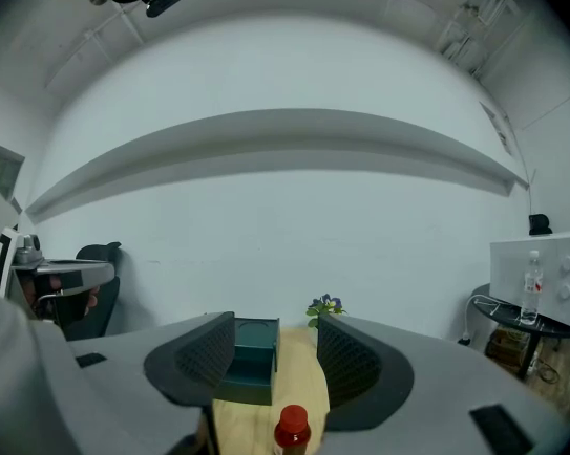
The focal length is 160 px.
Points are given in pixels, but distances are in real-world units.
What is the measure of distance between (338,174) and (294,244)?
33.4 centimetres

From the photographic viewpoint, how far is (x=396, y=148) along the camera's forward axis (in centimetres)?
65.3

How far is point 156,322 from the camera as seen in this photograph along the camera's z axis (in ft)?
1.604

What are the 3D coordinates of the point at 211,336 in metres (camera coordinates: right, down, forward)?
(-0.043, 0.064, 0.075)

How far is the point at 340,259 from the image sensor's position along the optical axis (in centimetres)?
55.8

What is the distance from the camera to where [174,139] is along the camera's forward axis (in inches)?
20.56

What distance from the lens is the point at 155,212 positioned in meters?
0.564

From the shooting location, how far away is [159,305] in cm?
50.2

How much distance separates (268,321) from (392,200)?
66.3 cm

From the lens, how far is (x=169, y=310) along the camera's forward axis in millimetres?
502

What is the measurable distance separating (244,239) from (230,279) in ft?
0.508

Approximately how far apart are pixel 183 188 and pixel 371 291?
865 mm

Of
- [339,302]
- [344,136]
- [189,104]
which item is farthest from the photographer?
[344,136]

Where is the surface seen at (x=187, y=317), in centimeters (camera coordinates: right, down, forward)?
(-38.3, 35.4, 50.3)

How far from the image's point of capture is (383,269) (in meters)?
0.558

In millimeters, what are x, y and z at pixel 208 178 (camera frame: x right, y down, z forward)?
(-311, -204, 593)

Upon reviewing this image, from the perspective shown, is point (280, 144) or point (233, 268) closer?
point (233, 268)

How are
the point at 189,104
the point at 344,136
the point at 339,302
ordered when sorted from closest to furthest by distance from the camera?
the point at 339,302, the point at 189,104, the point at 344,136

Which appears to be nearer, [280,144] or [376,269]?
[376,269]

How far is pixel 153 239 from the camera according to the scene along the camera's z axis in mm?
545

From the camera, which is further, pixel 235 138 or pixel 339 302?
pixel 235 138

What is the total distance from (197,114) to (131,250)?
2.116 ft

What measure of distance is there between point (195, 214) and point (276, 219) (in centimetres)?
32.1
